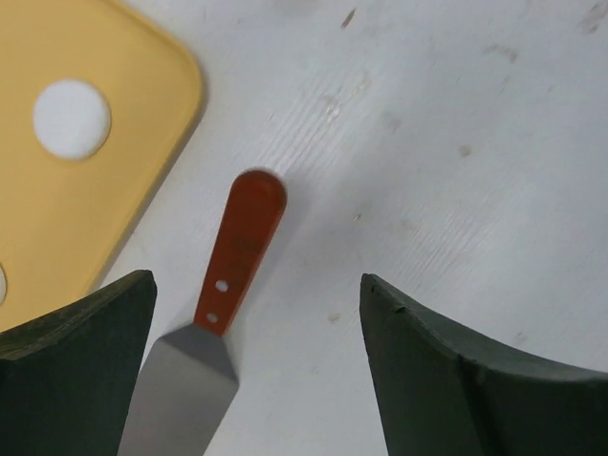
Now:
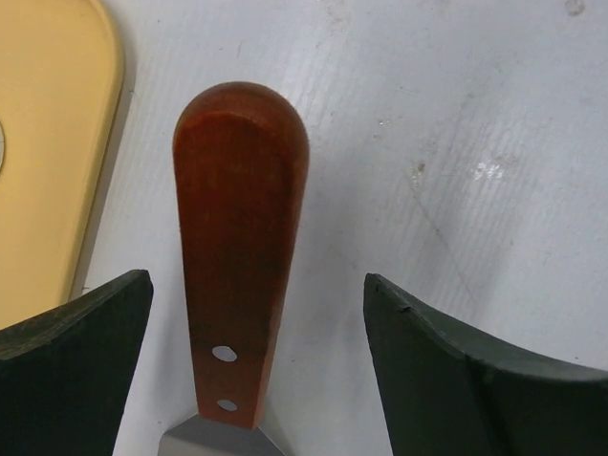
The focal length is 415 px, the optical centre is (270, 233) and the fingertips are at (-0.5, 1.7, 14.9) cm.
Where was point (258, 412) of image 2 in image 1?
[228, 325]
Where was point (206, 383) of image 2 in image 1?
[204, 303]
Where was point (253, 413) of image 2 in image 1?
[226, 325]
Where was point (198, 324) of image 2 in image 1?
[213, 266]
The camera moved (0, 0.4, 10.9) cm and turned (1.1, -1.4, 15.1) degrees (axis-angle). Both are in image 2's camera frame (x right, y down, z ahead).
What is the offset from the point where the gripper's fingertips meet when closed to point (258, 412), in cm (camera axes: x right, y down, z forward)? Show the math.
Same point in image 1: (228, 325)
Lens distortion: small
Without the rotation = (228, 325) rotated by (-1.1, 1.4, -15.1) degrees = (264, 340)
Parallax in y = 340 − 412 = -72 px
Pixels from centre = 340 − 233 = 107 px
Depth = (focal length × move down − pixels from centre × move ahead) / parallax = (415 × 0.4 − 107 × 10.9) / (-72) = (166 − 1166.3) / (-72) = -1000.3 / (-72) = 13.9 cm
Right of the camera = (x − centre x) × depth / focal length = (258 − 270) × 13.9 / 415 = -0.4 cm
Down from the camera = (y − centre y) × depth / focal length = (412 − 233) × 13.9 / 415 = 6.0 cm
Offset = (right, down, depth) − fingertips = (-0.4, 6.0, 13.9) − (-0.5, 1.7, 14.9) = (0.1, 4.3, -1.0) cm
Between the fingers? no
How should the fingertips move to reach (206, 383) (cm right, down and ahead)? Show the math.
Same point in image 1: (204, 303)
Lens distortion: small
Without the rotation = (204, 303) rotated by (-1.1, 1.4, -15.1) degrees = (236, 324)
Parallax in y = 324 − 383 = -59 px
Pixels from centre = 324 − 233 = 91 px
Depth = (focal length × move down − pixels from centre × move ahead) / parallax = (415 × 0.4 − 91 × 10.9) / (-59) = (166 − 991.9) / (-59) = -825.9 / (-59) = 14.0 cm
Right of the camera = (x − centre x) × depth / focal length = (206 − 270) × 14.0 / 415 = -2.2 cm
Down from the camera = (y − centre y) × depth / focal length = (383 − 233) × 14.0 / 415 = 5.1 cm
Offset = (right, down, depth) − fingertips = (-2.2, 5.1, 14.0) − (-0.5, 1.7, 14.9) = (-1.7, 3.4, -0.9) cm
Between the fingers? maybe
